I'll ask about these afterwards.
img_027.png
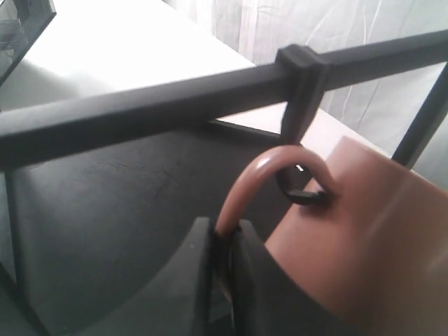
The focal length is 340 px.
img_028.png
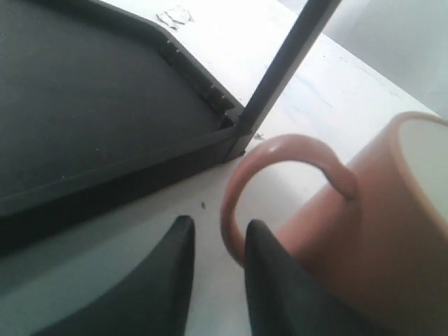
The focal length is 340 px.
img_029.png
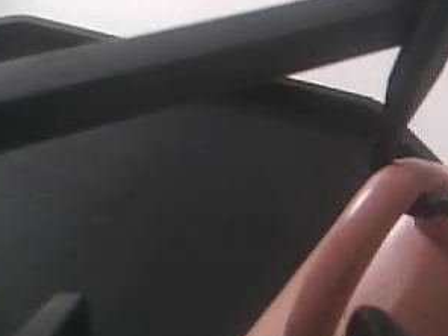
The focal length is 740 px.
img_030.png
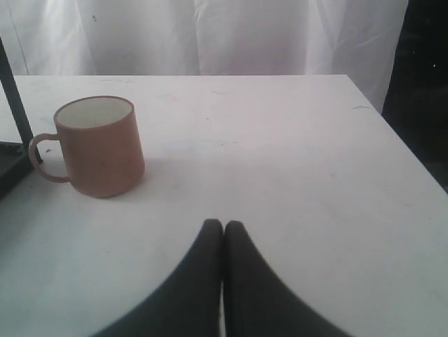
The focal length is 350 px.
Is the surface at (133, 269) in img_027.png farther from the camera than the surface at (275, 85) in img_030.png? no
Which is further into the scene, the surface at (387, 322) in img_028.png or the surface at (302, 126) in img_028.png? the surface at (302, 126) in img_028.png
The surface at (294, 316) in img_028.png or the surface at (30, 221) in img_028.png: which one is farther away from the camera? the surface at (30, 221) in img_028.png
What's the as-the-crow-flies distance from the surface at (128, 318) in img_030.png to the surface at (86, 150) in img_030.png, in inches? around 12 inches
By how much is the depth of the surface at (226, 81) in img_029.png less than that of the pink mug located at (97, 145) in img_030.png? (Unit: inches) 9 inches
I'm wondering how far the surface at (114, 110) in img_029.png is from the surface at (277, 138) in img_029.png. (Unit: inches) around 9 inches
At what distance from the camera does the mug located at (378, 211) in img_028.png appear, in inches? around 4 inches
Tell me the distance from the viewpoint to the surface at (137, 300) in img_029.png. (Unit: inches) around 10 inches
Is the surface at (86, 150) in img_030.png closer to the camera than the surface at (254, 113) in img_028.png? no
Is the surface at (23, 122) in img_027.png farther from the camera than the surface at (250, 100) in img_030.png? no
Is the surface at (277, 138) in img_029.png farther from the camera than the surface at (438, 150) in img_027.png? no
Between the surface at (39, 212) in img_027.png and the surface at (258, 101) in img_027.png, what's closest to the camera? the surface at (258, 101) in img_027.png
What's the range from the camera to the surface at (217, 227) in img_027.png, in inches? around 4 inches
